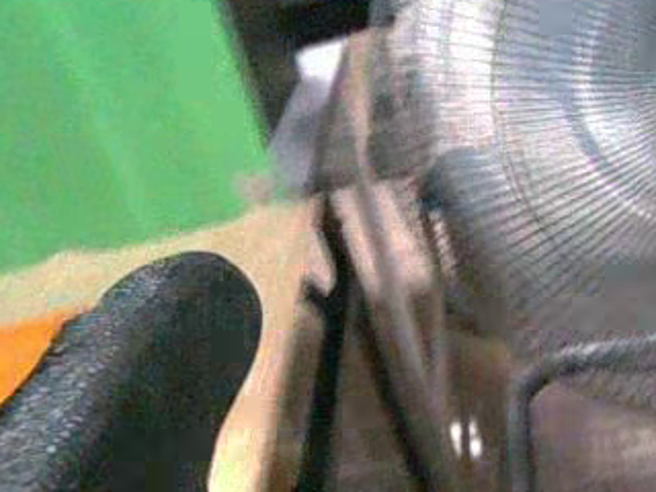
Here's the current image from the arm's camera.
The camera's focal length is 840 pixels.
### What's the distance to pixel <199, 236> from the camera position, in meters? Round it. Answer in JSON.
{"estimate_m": 0.43}

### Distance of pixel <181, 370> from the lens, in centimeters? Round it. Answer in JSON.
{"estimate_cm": 8}

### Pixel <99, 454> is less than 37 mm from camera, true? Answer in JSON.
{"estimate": false}

